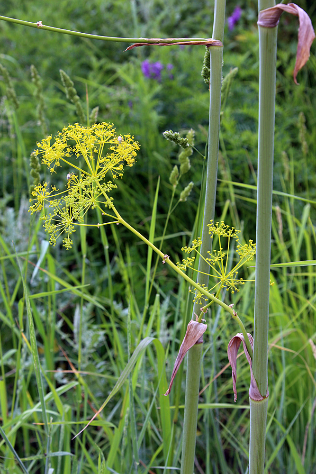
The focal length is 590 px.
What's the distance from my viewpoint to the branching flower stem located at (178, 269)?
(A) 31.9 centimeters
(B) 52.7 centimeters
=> B
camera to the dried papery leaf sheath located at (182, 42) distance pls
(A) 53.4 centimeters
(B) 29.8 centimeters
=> A
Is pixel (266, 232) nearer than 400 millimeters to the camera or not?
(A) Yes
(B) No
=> B
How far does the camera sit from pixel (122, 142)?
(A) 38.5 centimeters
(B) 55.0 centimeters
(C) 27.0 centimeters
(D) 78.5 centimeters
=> B
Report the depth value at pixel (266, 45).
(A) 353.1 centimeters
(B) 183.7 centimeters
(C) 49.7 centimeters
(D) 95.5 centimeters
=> C
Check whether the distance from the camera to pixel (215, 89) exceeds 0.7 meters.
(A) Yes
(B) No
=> B
